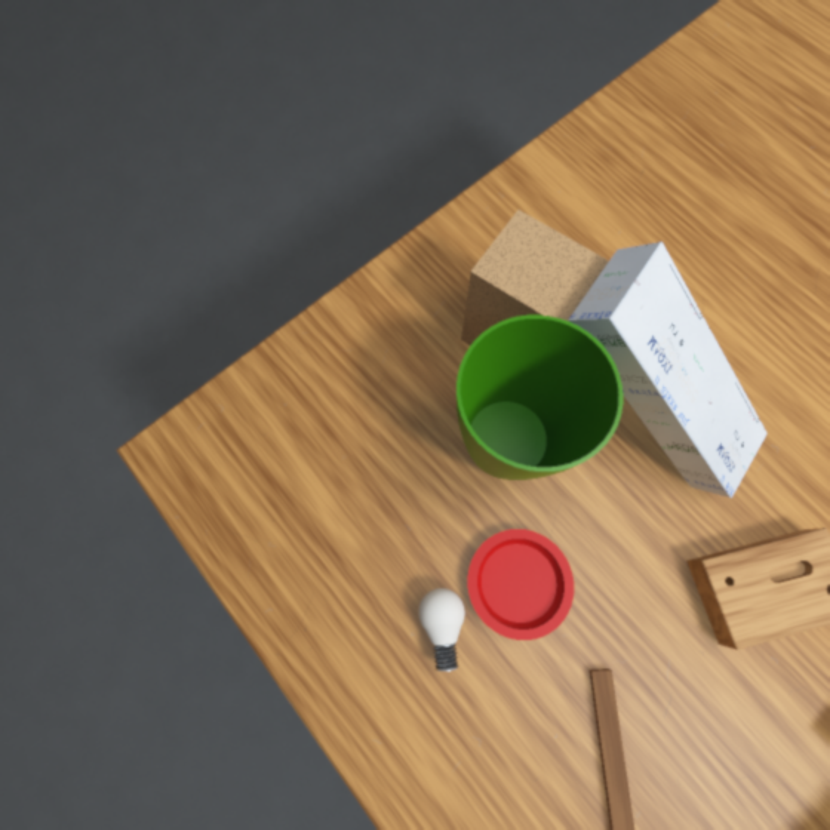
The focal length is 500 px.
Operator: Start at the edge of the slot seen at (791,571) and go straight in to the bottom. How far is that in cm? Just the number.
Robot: 0.6
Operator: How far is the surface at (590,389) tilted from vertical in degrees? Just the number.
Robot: 5
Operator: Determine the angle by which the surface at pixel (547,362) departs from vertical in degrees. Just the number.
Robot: 6
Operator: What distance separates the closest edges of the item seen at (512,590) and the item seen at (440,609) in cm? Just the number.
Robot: 0.5
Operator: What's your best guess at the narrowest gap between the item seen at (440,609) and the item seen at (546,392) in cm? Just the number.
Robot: 6.2
